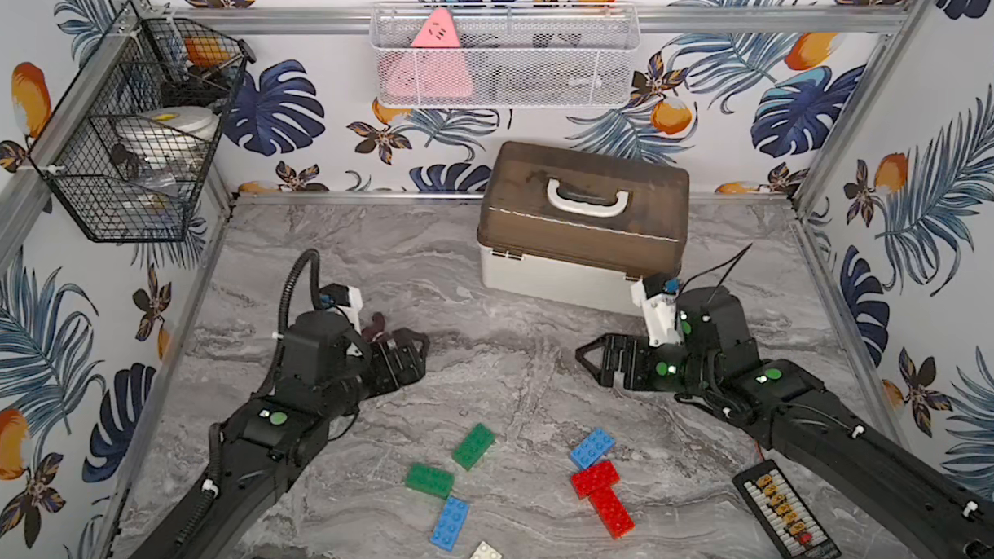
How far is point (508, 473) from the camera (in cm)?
89.0
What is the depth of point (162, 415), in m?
0.961
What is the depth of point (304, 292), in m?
1.096
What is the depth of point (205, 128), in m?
0.849
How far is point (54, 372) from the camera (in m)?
0.785
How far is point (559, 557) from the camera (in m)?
0.816
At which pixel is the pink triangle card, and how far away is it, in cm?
(427, 69), 89.0 cm
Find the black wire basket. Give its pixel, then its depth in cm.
(129, 154), 83.8 cm
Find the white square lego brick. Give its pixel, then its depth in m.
(486, 558), 0.801 m
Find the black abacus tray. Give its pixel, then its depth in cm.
(770, 493), 85.0 cm
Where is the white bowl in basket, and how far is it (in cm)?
(201, 121), 85.1 cm
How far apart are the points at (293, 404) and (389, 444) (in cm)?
32.0
